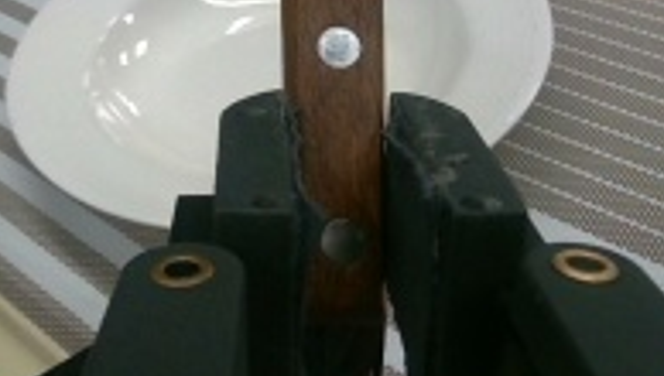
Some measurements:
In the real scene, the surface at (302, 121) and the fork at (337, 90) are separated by 0.2 in, point to point.
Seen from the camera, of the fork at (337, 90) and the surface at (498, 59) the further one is the surface at (498, 59).
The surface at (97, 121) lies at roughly 11.1 in from the camera.
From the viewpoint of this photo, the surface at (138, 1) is 13.1 in away.
